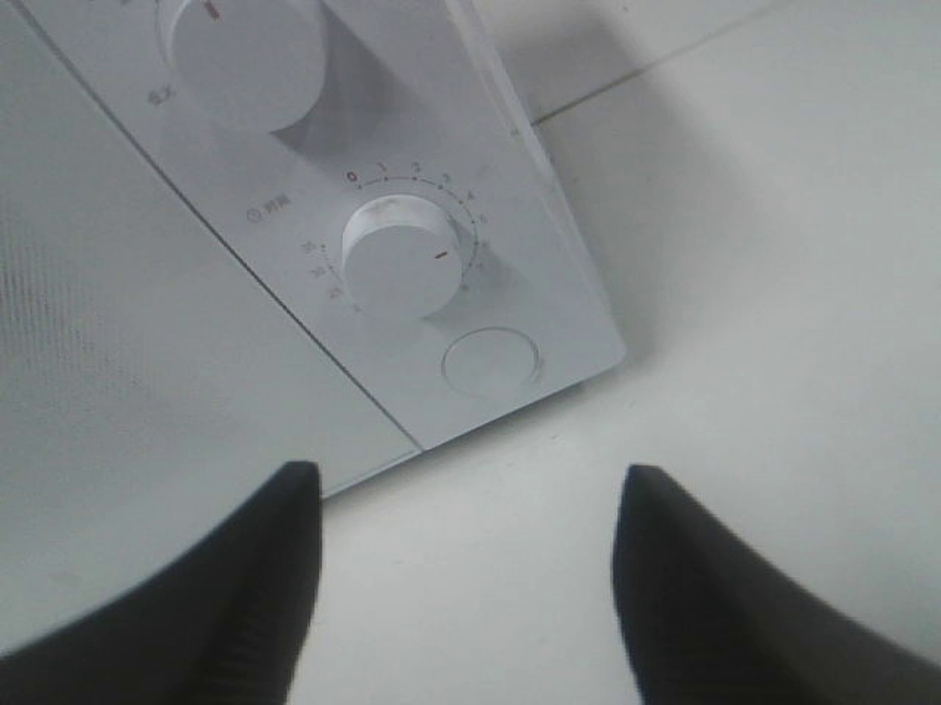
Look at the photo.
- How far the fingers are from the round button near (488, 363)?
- ~154 mm
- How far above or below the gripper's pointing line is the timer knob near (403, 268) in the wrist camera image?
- 16 mm up
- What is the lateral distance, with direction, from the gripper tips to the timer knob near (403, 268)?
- 22 mm left
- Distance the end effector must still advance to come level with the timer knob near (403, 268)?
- ~116 mm
